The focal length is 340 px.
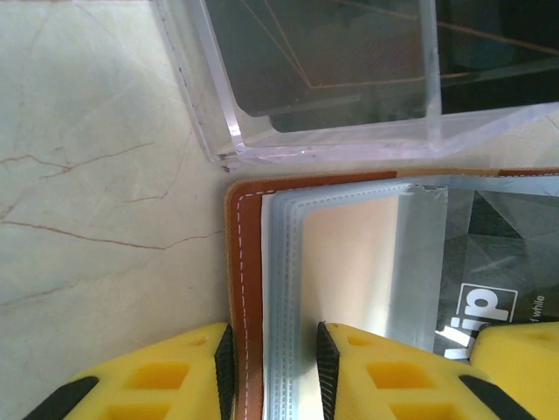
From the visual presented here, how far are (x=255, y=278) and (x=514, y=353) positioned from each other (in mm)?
73

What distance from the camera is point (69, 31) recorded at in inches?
2.38

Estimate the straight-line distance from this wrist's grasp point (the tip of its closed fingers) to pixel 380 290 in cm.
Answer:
3.5

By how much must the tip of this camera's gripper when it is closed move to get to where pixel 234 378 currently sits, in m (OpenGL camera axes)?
(-0.011, -0.006, 0.009)

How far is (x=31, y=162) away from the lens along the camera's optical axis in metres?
0.062

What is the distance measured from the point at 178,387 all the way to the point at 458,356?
0.084 meters

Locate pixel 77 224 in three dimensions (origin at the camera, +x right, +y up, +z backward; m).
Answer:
(-0.040, -0.003, -0.068)

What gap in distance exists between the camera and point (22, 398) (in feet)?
0.232

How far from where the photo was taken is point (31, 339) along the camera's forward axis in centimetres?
6.9

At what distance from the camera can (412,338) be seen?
107 mm

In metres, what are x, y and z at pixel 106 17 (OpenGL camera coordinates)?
(-0.031, 0.036, -0.063)

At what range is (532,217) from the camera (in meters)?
0.093

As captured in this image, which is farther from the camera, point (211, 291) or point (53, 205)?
point (211, 291)

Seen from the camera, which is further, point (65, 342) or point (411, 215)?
point (411, 215)

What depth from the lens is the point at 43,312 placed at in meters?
0.069

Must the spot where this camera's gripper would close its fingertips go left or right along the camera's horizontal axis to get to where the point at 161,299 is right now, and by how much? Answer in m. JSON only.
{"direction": "left", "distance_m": 0.028}

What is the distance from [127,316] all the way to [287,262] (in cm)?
3.9

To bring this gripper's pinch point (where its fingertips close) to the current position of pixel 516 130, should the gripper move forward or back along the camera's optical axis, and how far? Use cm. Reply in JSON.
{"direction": "forward", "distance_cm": 4.9}

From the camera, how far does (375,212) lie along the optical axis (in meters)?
0.098

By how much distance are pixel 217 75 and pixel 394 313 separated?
8.6cm

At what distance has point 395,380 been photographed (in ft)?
0.228

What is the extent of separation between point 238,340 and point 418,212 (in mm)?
62

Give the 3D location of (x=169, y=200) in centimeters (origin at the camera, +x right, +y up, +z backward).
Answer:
(-2.4, 0.2, -7.7)

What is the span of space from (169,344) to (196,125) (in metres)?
0.049
